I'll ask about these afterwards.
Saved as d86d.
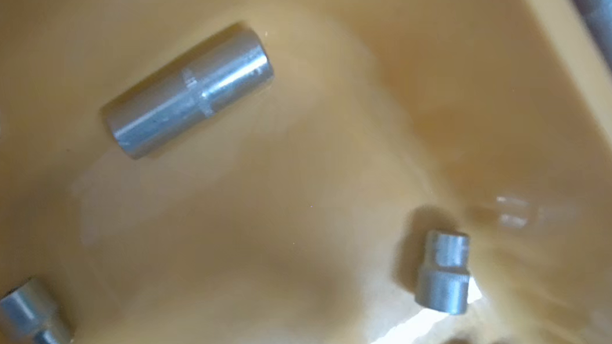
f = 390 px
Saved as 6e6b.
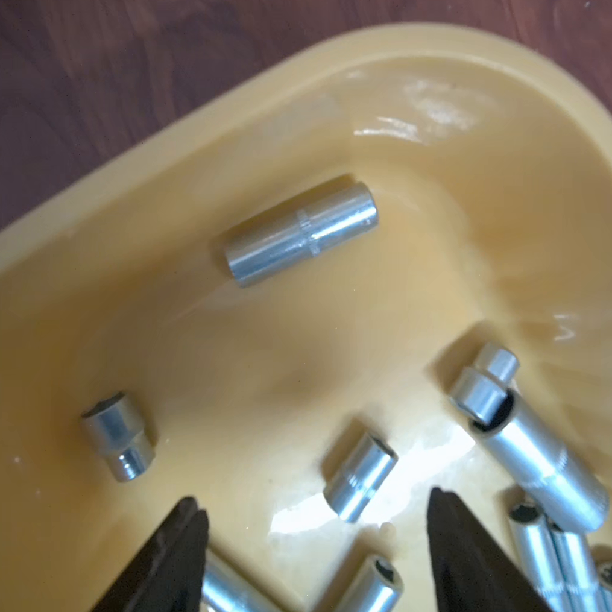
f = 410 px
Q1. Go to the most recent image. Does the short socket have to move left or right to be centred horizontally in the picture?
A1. right

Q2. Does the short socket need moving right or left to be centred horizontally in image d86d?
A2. left

